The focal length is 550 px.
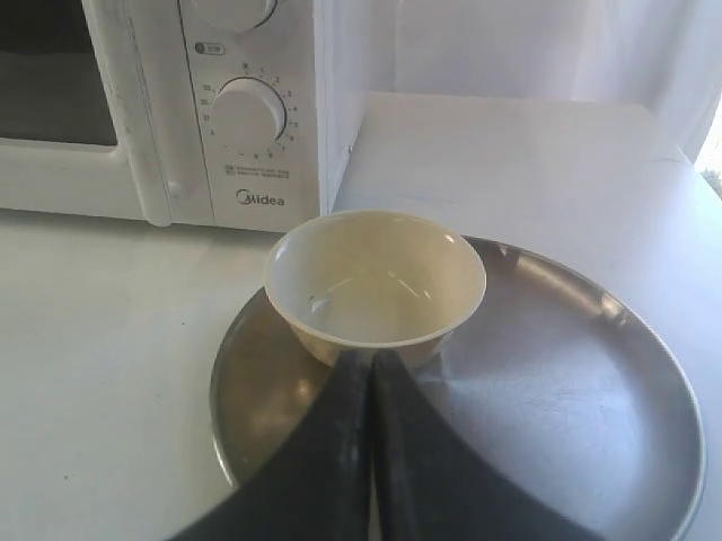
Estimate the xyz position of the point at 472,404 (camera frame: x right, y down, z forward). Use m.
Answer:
(0.062, 0.086, 0.309)

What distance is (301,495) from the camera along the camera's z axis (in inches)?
2.62

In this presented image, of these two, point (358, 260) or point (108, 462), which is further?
point (358, 260)

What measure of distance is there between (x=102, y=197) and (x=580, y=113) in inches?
22.58

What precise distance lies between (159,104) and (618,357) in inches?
12.91

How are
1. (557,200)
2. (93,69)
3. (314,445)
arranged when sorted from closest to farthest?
(314,445), (93,69), (557,200)

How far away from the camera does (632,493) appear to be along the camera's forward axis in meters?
0.27

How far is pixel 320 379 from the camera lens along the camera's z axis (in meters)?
0.32

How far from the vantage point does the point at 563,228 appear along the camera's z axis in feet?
1.58

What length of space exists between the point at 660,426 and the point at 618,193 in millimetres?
297

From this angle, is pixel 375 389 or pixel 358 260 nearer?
pixel 375 389

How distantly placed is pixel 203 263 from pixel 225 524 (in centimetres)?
37.0

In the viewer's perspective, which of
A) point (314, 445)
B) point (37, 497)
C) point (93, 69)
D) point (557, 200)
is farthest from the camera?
point (557, 200)

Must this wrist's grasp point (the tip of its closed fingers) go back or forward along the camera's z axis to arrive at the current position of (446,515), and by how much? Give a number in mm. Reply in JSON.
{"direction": "back", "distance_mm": 57}

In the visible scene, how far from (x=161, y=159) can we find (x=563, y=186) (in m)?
0.37

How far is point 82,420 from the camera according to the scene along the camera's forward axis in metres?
0.30

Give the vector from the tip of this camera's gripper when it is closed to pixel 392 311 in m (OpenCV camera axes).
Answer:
(0.022, 0.010, 0.248)

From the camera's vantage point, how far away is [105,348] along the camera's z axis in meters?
0.34

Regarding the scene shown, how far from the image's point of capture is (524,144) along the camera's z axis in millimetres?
625

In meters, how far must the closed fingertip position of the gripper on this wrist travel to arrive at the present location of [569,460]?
0.21

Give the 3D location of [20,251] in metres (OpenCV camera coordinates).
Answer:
(-0.247, 0.002, 0.409)

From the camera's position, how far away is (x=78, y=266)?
401 mm

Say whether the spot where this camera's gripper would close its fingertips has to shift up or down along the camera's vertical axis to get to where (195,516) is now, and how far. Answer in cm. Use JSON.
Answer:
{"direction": "down", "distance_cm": 9.1}

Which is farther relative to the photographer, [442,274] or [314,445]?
[442,274]

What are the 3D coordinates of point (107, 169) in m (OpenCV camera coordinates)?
(-0.185, -0.058, 0.411)

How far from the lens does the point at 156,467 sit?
27.7cm

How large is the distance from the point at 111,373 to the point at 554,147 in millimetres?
504
